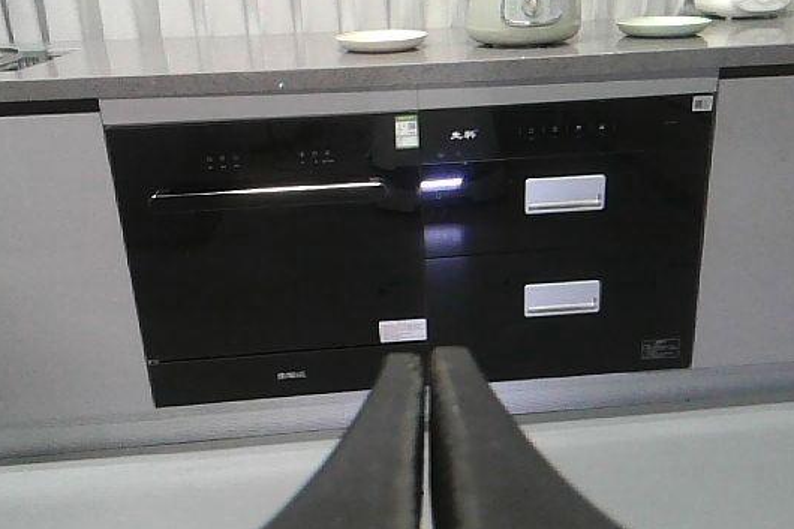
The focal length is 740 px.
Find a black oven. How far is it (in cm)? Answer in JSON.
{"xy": [306, 246], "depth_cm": 151.0}
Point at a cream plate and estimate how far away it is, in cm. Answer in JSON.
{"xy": [366, 42], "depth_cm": 152.3}
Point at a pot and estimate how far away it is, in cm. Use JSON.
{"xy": [519, 12], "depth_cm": 147.9}
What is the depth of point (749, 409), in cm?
171.7
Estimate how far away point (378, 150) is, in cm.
146.0
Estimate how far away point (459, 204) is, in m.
1.51
